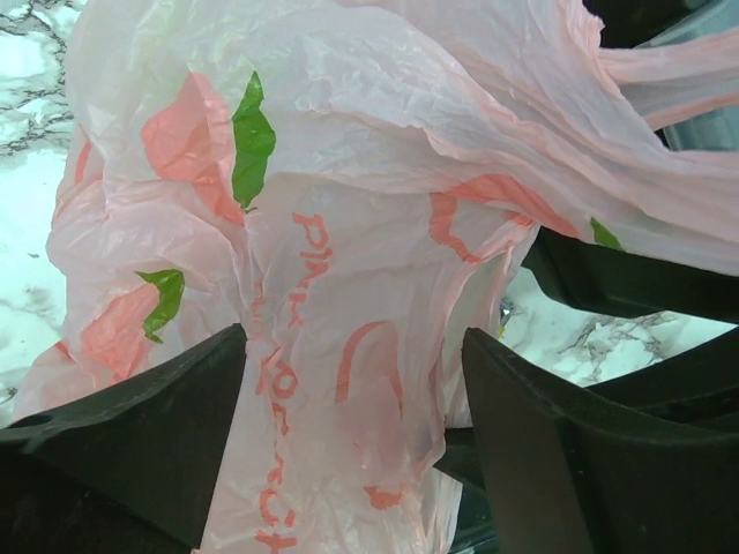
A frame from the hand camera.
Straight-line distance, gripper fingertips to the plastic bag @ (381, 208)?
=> approximately 0.046 metres
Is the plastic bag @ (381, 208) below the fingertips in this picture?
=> no
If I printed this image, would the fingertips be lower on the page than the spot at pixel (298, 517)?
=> no
